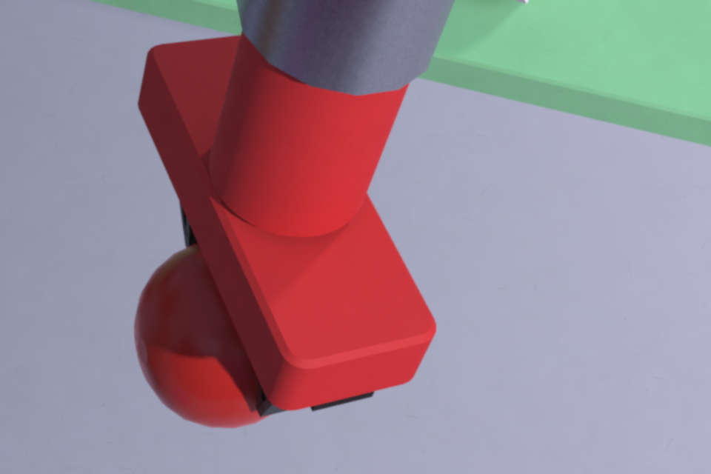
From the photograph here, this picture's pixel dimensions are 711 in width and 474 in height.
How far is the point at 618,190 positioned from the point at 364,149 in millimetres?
1548

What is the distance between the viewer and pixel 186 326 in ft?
1.589

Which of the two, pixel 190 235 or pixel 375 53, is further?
pixel 190 235

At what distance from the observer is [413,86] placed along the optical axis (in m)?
2.007

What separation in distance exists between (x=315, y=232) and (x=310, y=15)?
90mm

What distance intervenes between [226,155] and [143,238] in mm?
1459

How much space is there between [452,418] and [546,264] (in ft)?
0.842

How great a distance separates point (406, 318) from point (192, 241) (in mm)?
120

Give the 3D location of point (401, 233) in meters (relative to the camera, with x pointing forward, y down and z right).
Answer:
(1.880, -0.004, 0.060)

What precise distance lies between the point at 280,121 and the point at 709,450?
1431mm

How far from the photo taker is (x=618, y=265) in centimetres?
186.1

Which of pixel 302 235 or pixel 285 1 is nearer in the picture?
pixel 285 1

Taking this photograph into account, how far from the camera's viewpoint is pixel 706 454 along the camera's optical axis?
67.96 inches

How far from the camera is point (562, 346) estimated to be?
1798mm

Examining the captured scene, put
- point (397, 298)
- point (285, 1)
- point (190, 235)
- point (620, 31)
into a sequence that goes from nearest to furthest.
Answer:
1. point (285, 1)
2. point (397, 298)
3. point (190, 235)
4. point (620, 31)

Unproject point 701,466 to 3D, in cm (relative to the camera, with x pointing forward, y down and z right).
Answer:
(171.7, 27.9, 41.9)

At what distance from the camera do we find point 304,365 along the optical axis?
414 millimetres

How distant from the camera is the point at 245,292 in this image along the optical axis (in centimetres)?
43.2

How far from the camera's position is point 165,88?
1.541ft

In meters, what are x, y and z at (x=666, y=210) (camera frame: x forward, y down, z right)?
(1.907, -0.035, 0.418)

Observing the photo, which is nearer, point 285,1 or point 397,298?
point 285,1

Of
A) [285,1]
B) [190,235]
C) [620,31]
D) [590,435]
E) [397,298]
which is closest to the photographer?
[285,1]

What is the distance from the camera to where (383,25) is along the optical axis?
368mm
